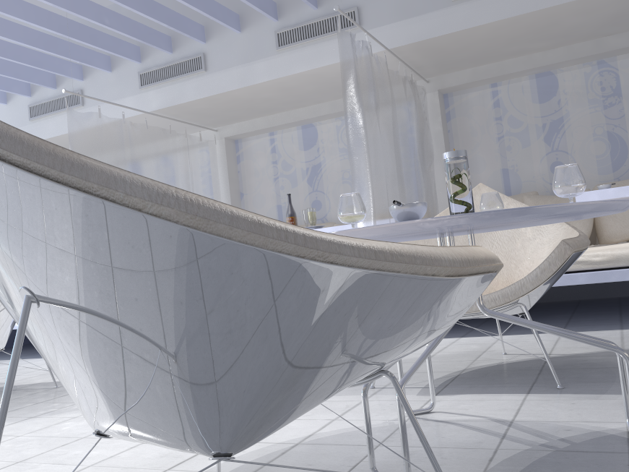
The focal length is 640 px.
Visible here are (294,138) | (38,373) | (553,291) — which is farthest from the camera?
(294,138)

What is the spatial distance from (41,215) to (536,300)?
1.92m

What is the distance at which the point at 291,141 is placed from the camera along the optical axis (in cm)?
638

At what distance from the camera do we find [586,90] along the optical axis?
5.25 metres

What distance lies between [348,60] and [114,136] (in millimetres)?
2273

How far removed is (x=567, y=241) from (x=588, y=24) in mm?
3270

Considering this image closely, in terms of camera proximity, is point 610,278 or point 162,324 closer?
point 162,324

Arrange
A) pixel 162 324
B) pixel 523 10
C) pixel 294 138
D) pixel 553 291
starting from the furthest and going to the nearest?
1. pixel 294 138
2. pixel 553 291
3. pixel 523 10
4. pixel 162 324

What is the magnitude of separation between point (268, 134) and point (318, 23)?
1.76 meters

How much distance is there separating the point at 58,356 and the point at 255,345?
36 centimetres

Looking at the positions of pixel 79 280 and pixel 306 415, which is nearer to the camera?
pixel 79 280

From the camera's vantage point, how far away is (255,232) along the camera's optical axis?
2.41 ft

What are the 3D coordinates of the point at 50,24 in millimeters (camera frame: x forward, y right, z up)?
(4740, -1985, 1588)

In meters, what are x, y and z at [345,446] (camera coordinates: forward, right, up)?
(1.66, 0.08, -0.54)

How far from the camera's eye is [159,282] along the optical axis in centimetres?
78

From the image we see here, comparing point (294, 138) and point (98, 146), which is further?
point (294, 138)

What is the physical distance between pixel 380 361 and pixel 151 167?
188 inches

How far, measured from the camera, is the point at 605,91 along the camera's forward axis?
5193mm

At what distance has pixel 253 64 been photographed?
518 cm

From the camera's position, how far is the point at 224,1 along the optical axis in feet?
17.4

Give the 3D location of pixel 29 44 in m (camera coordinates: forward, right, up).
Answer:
(4.97, -2.26, 1.51)

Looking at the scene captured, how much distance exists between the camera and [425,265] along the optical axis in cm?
85

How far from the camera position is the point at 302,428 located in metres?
1.89
